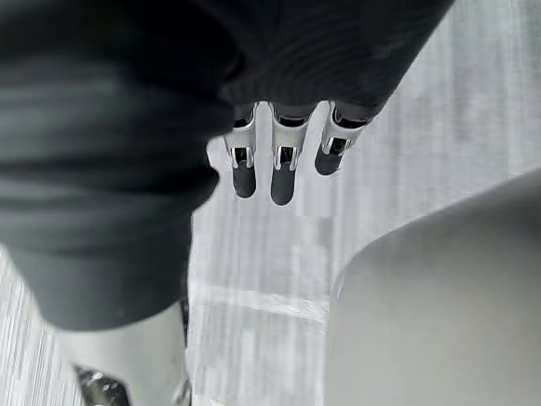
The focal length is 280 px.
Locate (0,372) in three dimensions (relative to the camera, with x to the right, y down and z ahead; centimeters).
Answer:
(-117.8, 74.2, 113.9)

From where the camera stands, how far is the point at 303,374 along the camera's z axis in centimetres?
54.4

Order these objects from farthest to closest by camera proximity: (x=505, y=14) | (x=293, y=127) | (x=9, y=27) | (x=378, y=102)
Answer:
(x=505, y=14)
(x=293, y=127)
(x=378, y=102)
(x=9, y=27)

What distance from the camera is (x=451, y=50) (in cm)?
54.2

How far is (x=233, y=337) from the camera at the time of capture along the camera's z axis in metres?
0.634

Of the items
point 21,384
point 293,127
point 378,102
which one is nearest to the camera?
point 378,102

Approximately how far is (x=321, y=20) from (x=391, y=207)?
0.525 meters

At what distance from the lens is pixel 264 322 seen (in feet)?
1.985

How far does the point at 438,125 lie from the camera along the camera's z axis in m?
0.526

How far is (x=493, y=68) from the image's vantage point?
50.6cm

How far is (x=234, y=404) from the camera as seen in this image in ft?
1.972

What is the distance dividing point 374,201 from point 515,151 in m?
0.226

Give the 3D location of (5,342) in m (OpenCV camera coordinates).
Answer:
(-1.170, 0.614, 1.165)

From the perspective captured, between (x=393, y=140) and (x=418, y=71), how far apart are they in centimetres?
14.2

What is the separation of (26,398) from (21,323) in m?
0.291

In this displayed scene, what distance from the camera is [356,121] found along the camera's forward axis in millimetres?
122

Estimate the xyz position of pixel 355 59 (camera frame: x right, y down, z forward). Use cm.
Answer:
(1.9, -3.3, 6.6)

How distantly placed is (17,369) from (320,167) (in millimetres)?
1549

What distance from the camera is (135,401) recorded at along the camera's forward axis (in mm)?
55

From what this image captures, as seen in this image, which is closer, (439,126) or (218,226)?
(439,126)

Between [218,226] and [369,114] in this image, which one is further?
[218,226]

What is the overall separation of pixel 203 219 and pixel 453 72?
627mm

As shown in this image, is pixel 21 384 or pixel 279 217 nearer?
pixel 279 217
